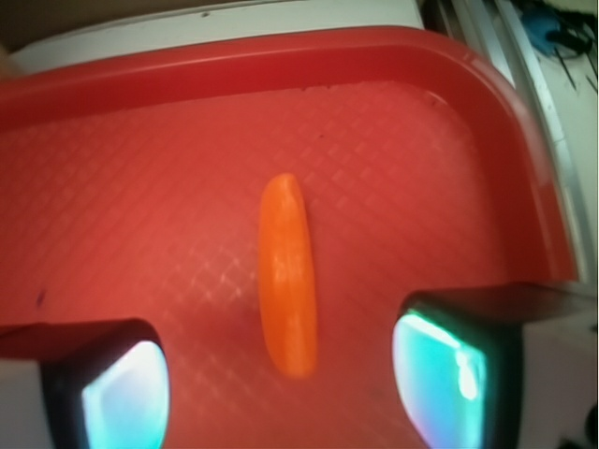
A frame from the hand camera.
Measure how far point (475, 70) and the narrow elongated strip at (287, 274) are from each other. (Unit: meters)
Somewhere around 0.117 meters.

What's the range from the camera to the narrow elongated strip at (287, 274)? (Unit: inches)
Depth: 4.0 inches.

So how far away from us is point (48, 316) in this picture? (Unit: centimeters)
I'd estimate 12.4 centimeters.

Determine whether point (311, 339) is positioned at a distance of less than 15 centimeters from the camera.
Yes

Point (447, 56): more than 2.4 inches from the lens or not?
Yes

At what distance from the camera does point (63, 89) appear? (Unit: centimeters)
That's 13.2 centimeters.

